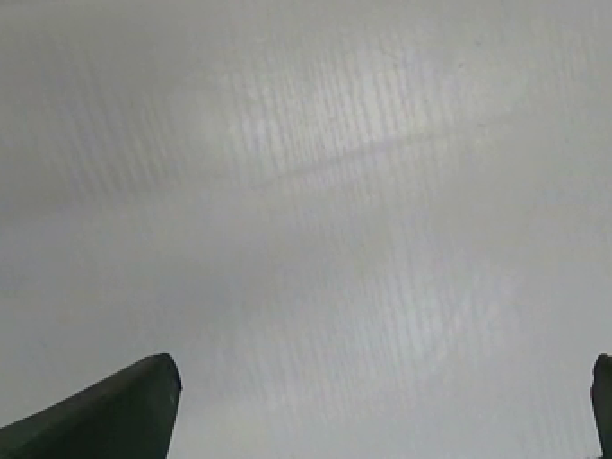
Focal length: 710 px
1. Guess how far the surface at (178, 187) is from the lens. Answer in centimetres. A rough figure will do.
28cm
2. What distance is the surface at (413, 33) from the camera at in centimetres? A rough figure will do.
28cm
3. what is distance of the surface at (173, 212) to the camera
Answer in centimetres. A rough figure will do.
28cm
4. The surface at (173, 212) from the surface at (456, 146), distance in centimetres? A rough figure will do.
12cm
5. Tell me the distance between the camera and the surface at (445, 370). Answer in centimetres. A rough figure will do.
31cm
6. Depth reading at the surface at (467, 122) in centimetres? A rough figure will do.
29cm
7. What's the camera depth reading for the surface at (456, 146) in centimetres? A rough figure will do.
29cm
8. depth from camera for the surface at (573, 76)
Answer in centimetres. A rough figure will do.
30cm
